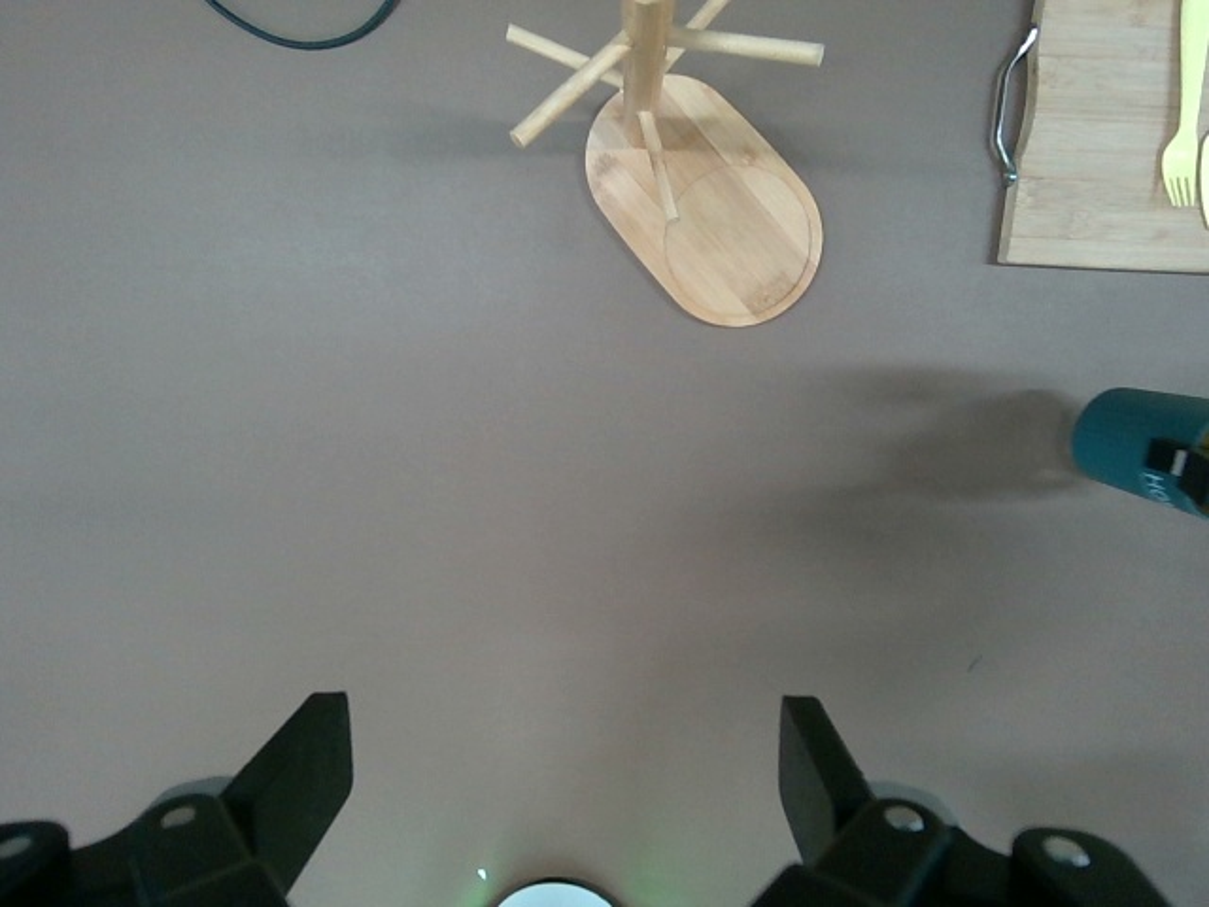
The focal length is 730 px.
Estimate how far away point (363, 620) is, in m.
0.675
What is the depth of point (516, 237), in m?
0.607
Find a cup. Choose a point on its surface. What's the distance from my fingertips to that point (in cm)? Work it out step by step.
Where the fingertips would meet: pixel (564, 738), depth ≈ 16.4 cm
Cup: pixel (1141, 446), depth ≈ 52.7 cm
Forward = object depth − fingertip depth = 52.7 − 16.4 = 36.3 cm
Right of the fingertips ≈ 39.6 cm
Down from the fingertips ≈ -7.3 cm
Straight-line distance = √(forward² + right² + down²) = √(36.3² + 39.6² + (-7.3)²) = 54.2 cm
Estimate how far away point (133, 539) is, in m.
0.662
